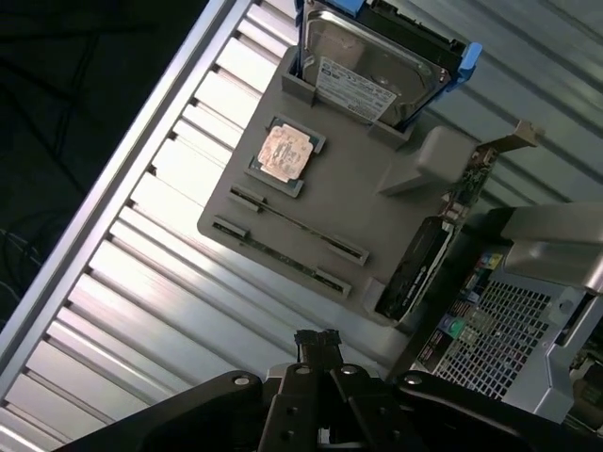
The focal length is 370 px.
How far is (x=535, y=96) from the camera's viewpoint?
1.238 ft

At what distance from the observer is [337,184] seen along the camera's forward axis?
1.186 ft

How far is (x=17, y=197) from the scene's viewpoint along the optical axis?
1172mm

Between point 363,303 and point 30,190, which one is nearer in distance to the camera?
point 363,303

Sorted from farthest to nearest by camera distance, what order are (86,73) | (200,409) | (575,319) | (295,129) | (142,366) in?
(86,73)
(142,366)
(295,129)
(575,319)
(200,409)

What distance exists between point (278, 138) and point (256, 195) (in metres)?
0.058

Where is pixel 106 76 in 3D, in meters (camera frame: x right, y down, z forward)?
(-0.600, -0.478, 1.139)

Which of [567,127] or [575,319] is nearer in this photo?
[575,319]

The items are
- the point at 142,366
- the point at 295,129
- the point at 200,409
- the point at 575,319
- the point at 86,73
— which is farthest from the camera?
the point at 86,73

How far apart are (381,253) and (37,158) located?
1.234 m

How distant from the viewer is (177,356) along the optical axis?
371 millimetres

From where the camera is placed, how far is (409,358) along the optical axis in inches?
14.09

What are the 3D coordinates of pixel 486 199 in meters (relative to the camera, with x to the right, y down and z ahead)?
(0.190, -0.032, 0.377)

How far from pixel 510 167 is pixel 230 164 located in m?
0.284

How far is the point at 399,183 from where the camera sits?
0.299 meters

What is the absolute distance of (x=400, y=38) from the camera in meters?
0.216

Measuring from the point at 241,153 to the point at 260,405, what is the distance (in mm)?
289

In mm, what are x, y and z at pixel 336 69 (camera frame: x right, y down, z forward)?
(27, -120, 274)

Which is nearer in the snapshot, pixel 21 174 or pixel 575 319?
pixel 575 319

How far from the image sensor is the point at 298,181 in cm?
35.0

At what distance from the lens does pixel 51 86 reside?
1.139 metres

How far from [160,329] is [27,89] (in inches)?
46.27

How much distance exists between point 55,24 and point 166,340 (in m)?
1.244
